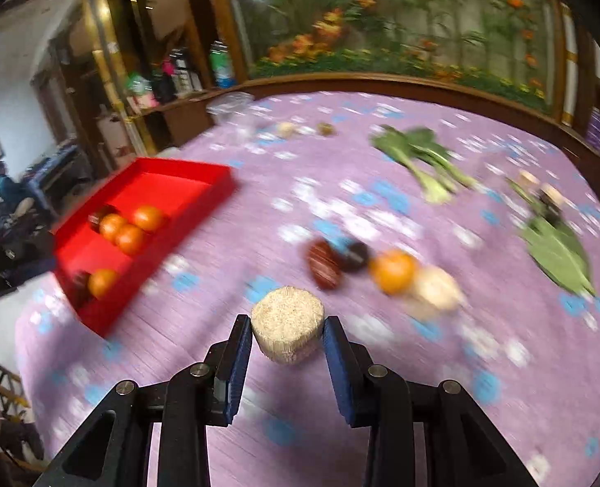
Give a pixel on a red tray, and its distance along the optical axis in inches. (190, 178), 13 inches
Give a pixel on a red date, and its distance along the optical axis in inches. (324, 264), 7 inches
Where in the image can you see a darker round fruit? (356, 256)
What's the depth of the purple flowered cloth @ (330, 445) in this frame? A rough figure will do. ~4 inches.
